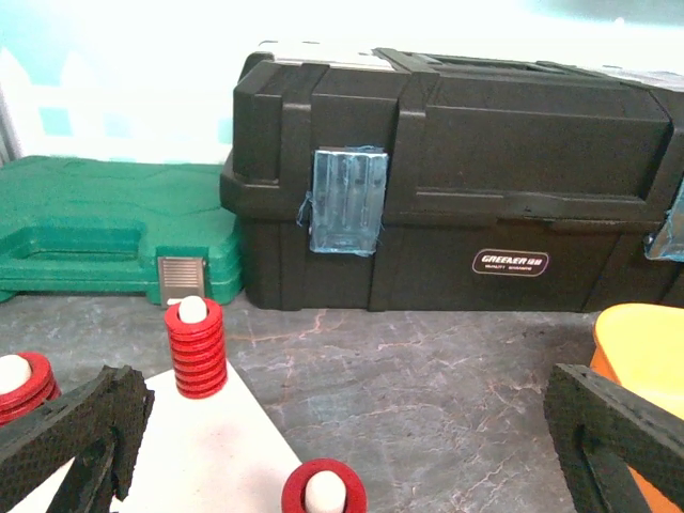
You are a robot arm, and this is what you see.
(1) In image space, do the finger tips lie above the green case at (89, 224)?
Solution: No.
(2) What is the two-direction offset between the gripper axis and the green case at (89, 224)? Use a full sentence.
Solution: The alignment correction needed for the green case at (89, 224) in the tool frame is 21.1 centimeters left and 4.5 centimeters down.
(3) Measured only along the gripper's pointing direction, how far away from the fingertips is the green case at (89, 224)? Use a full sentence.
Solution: Only counting the approach direction, the green case at (89, 224) is forward of the fingertip plane by 23.6 centimeters.
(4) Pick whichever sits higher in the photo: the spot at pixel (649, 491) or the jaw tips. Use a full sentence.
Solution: In the photo, the jaw tips appear higher than the spot at pixel (649, 491).
